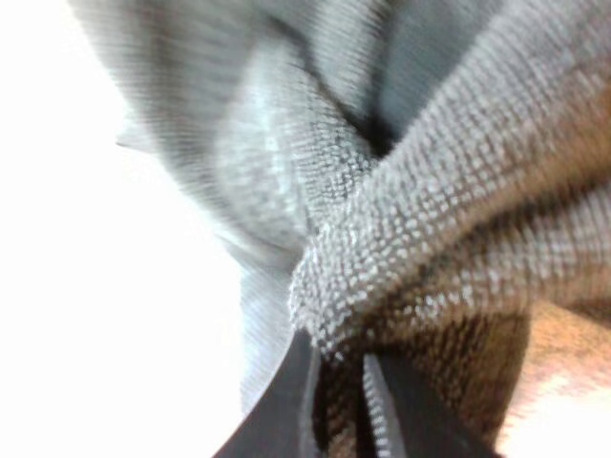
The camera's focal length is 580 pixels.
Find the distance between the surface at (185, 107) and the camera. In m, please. 0.172 meters
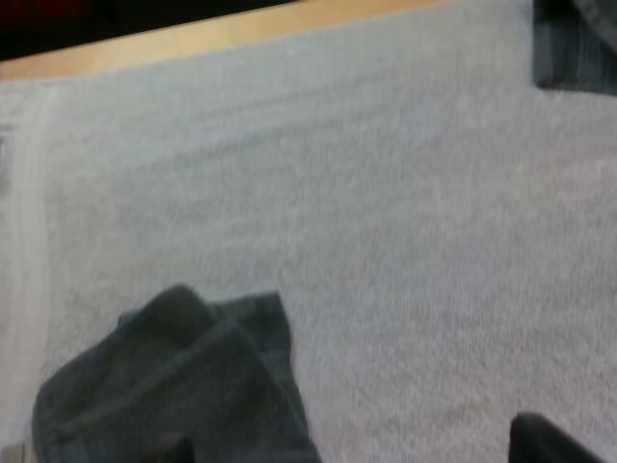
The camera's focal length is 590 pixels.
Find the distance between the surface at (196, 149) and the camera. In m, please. 0.516 meters
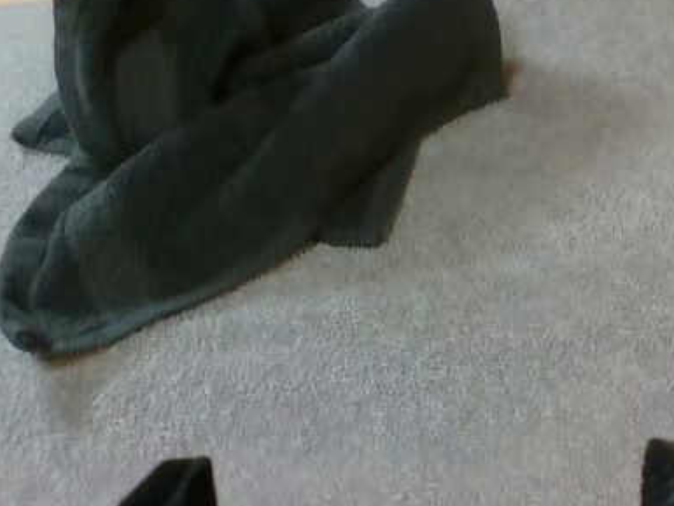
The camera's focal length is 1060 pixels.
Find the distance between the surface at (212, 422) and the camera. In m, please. 0.425 meters
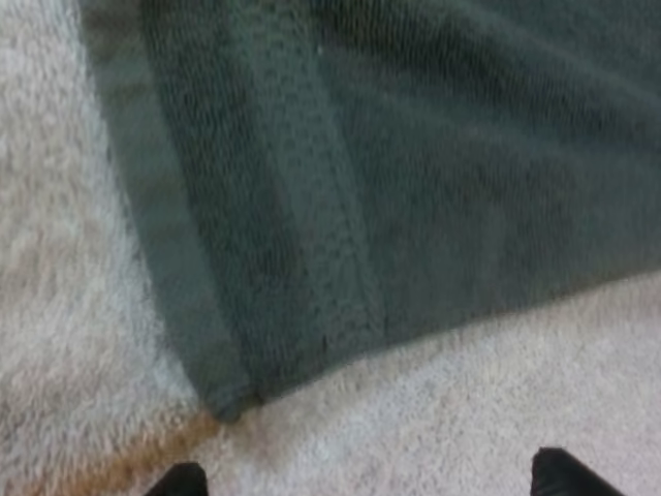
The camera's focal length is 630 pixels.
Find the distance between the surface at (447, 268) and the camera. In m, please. 0.227 meters
